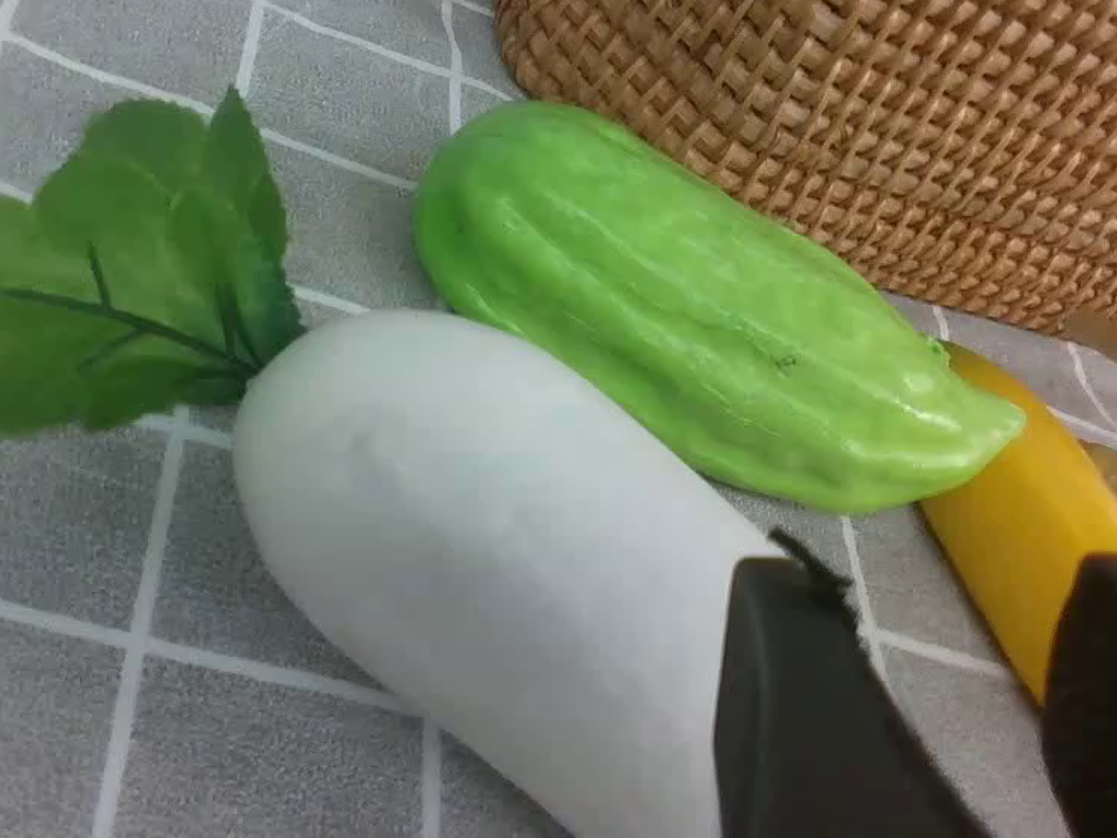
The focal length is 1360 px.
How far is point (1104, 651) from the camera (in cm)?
10.9
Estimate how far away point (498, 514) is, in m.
0.193
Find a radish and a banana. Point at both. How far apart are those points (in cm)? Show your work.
Radish: at (482, 538), depth ≈ 19.1 cm
Banana: at (1024, 508), depth ≈ 29.9 cm
Gap in the image plane ≈ 12.4 cm
Depth gap = 29.9 - 19.1 = 10.8 cm
Straight-line distance = sqrt(gap in the image plane^2 + depth gap^2) = sqrt(12.4^2 + 10.8^2) = 16.4 cm
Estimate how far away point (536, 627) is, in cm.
18.9
